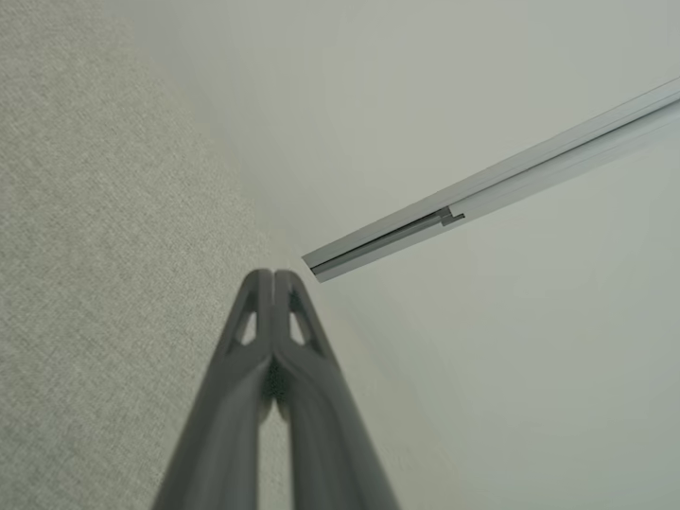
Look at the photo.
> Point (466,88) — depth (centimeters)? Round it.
65 centimeters.
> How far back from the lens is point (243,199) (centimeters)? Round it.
38 centimeters.
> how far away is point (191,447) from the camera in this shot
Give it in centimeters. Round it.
6 centimeters.
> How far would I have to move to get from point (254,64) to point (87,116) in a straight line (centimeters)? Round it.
45 centimeters.
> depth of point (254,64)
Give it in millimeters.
642 millimeters.
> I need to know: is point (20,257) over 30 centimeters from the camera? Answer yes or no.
No.
